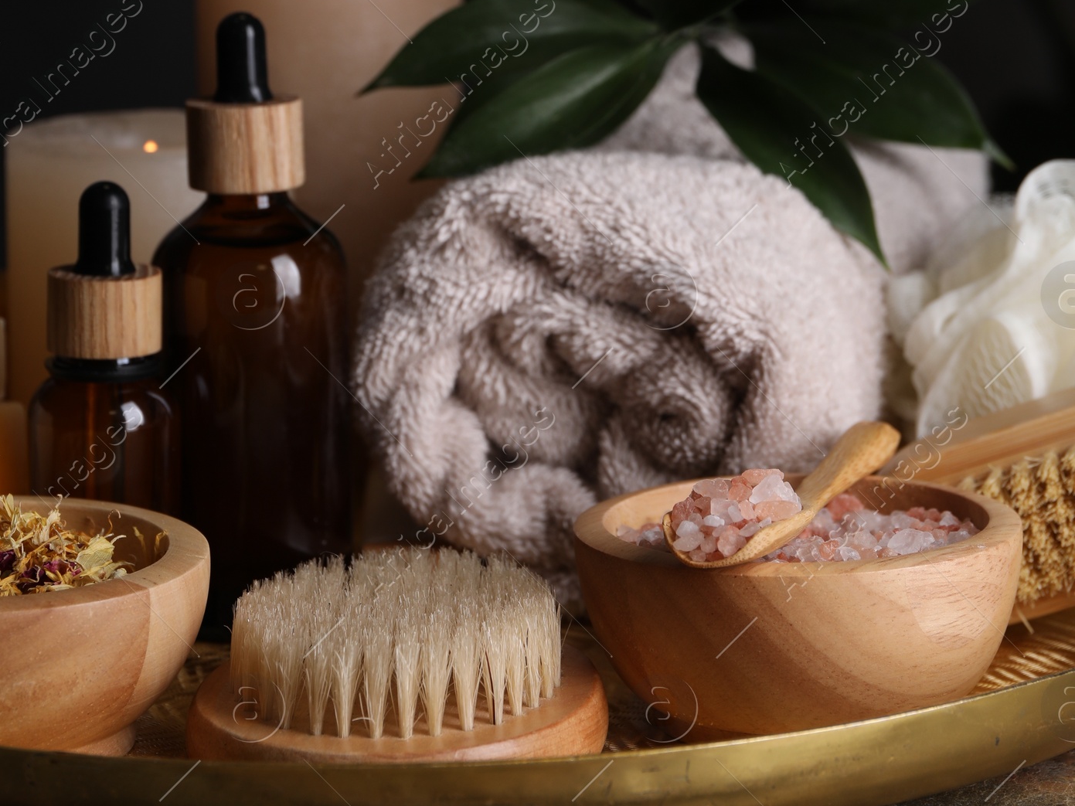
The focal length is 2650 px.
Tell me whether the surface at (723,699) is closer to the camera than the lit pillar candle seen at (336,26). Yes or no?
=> yes
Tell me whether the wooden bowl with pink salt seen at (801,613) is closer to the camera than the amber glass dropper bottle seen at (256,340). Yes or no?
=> yes
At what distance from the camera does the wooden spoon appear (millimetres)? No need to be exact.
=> 583 mm
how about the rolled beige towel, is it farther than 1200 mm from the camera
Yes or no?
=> no
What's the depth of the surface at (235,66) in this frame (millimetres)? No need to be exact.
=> 628 mm
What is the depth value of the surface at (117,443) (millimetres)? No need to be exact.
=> 618 mm
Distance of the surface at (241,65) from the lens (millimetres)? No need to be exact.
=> 628 mm
